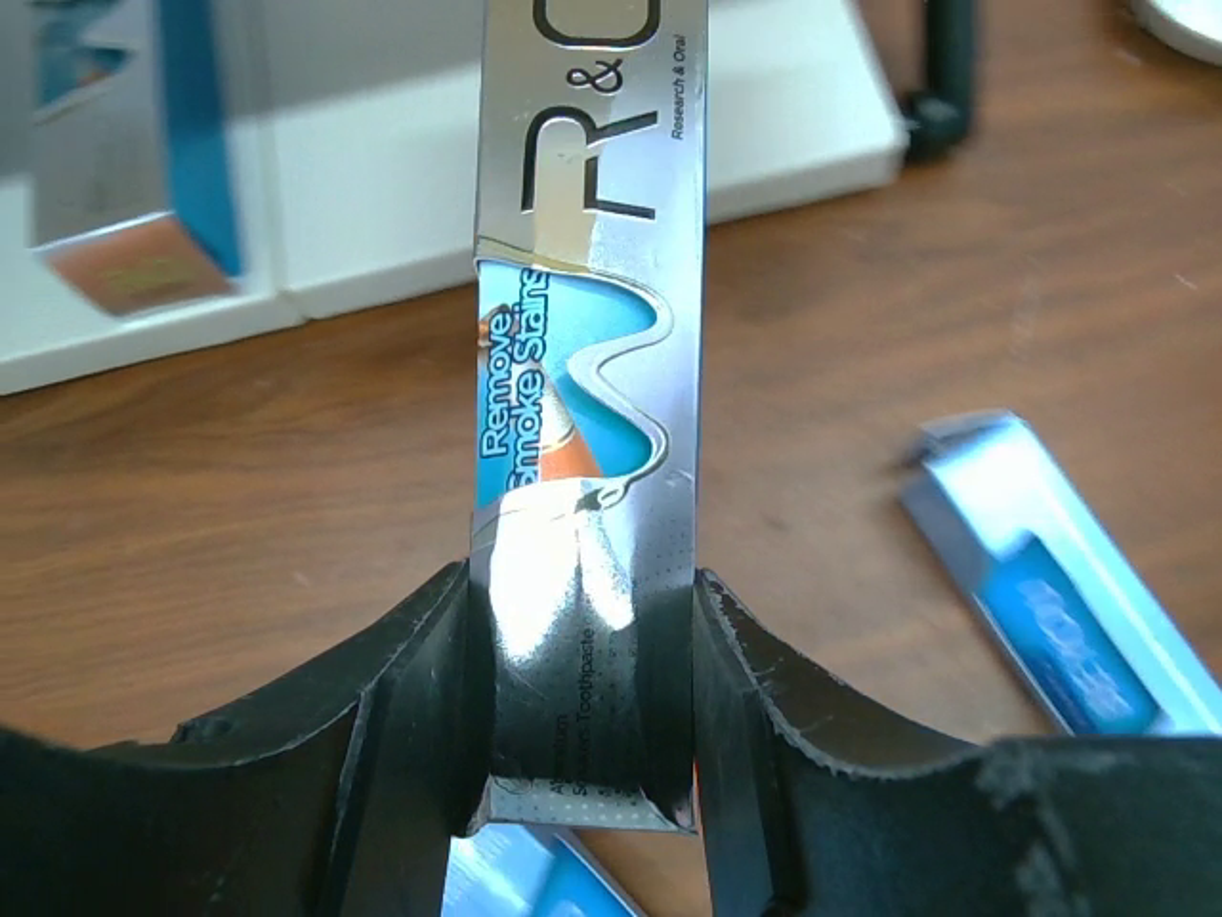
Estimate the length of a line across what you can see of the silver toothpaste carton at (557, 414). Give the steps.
Real size: about 4.1 cm
Endpoints: (475, 413), (697, 416)
Size in pixels = sqrt((697 - 475)^2 + (416 - 413)^2) = 222 px
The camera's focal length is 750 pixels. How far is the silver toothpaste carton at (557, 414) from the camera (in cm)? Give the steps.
Depth = focal length * real size / size in pixels = 750 * 4.1 / 222 = 13.9 cm
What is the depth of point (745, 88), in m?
0.272
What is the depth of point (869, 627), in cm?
24.8
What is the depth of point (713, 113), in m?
0.270
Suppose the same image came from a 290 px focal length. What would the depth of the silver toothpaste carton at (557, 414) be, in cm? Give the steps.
Depth = focal length * real size / size in pixels = 290 * 4.1 / 222 = 5.4 cm
